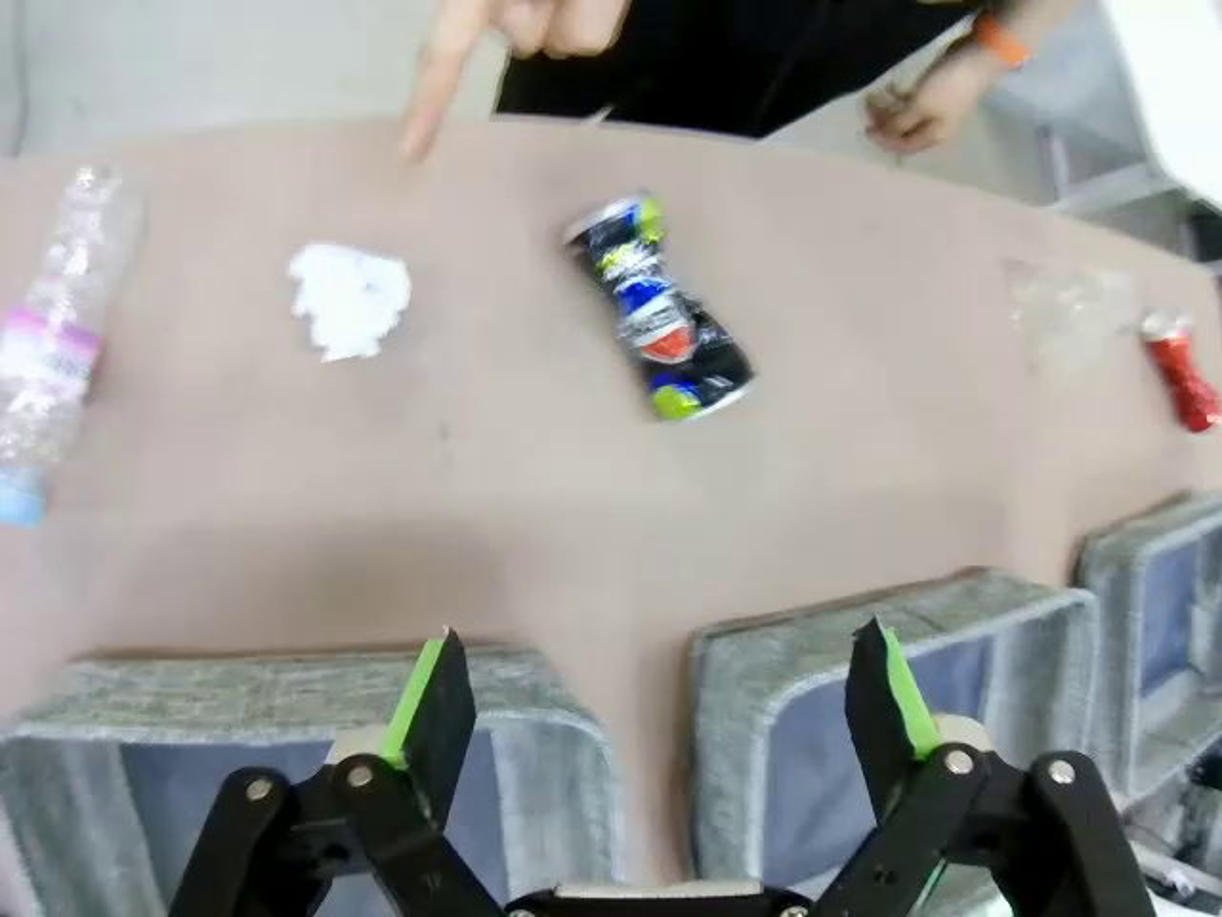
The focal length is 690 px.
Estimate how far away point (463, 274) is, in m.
0.34
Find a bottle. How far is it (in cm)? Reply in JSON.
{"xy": [52, 329], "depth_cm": 22.8}
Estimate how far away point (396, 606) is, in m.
0.33
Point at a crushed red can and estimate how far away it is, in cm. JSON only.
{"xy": [1165, 333], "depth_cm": 50.1}
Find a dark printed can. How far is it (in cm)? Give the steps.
Pixel: (694, 367)
Opposite edges: (604, 207), (714, 407)
Apparent size = sqrt((714 - 604)^2 + (407 - 207)^2) = 228 px
Physical size ≈ 10.9 cm
Distance = focal length * physical size / apparent size = 690 * 10.9 / 228 = 33.0 cm
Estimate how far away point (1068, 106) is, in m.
1.58
